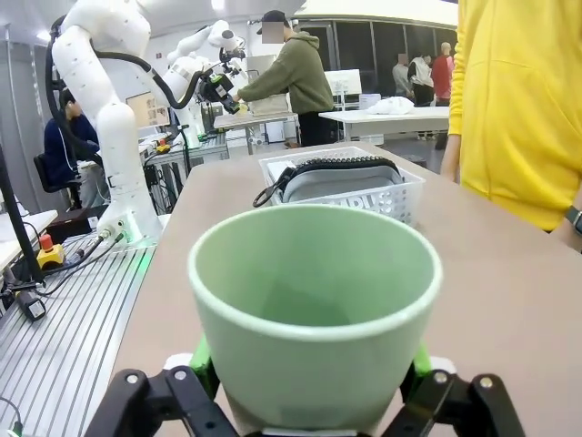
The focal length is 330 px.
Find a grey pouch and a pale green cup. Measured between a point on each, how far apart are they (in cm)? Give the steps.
Grey pouch: pixel (318, 177), depth ~ 45.2 cm
Pale green cup: pixel (316, 295), depth ~ 14.3 cm
Offset in the image plane ~ 10.0 cm
Depth offset = 45.2 - 14.3 = 30.9 cm
Total distance = sqrt(offset in the image plane**2 + depth offset**2) = sqrt(10.0**2 + 30.9**2) = 32.5 cm
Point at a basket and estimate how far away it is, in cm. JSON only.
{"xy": [395, 200], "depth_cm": 44.4}
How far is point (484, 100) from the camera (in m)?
0.534
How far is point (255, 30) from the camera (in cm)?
480.3
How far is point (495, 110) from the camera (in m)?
0.510
